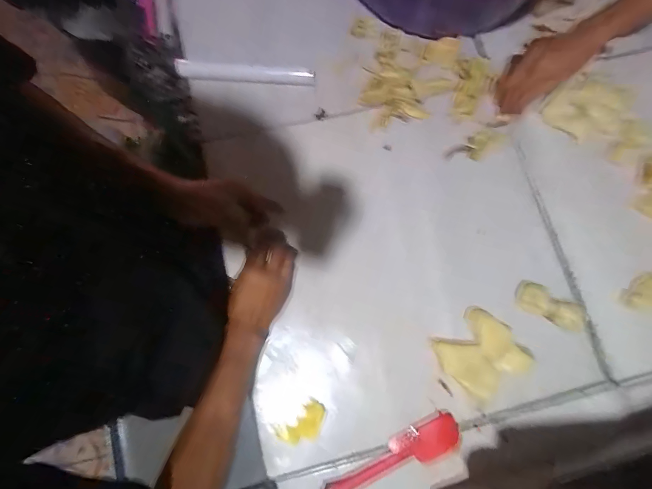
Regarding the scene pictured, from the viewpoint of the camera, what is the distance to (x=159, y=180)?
46.2cm

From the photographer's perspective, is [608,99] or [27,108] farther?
[608,99]

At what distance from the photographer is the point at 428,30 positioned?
575mm

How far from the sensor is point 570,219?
0.506 metres

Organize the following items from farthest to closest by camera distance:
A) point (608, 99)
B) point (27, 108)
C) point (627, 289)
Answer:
1. point (608, 99)
2. point (627, 289)
3. point (27, 108)

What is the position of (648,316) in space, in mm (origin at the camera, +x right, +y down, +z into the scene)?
(466, 105, 483)

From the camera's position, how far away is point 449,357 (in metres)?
0.470

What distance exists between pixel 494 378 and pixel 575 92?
474mm

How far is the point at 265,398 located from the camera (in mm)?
455

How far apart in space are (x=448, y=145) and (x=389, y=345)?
33.1 cm

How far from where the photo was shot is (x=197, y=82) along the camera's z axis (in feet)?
1.795

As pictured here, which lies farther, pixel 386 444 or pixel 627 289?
pixel 627 289

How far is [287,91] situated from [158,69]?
0.389m

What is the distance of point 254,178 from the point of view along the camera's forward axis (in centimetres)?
52.2

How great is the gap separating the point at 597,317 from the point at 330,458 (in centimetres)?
43.4

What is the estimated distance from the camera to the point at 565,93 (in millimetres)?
545

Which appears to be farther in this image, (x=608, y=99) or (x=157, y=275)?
(x=608, y=99)

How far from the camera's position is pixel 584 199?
0.508 meters

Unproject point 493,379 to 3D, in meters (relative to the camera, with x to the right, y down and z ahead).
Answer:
(0.231, 0.185, 0.460)

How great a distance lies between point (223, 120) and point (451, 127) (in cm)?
37.1

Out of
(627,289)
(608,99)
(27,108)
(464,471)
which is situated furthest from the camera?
(608,99)

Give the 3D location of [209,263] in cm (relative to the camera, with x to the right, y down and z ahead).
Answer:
(-16.7, 2.7, 48.1)

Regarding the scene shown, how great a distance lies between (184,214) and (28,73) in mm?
223
